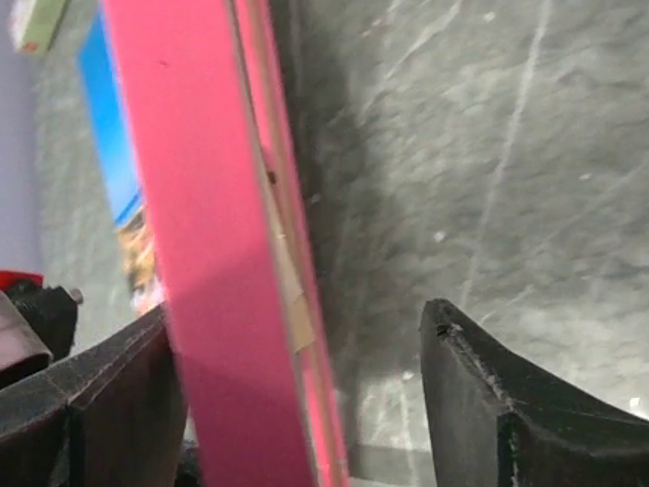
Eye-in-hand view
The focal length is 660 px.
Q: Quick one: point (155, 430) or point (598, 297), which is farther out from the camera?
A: Point (598, 297), I'd say.
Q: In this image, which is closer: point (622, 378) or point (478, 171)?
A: It's point (622, 378).
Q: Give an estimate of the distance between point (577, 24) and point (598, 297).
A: 141mm or so.
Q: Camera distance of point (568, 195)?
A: 344mm from the camera.
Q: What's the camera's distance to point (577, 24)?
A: About 334mm from the camera.
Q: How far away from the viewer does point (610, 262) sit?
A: 330mm or so.
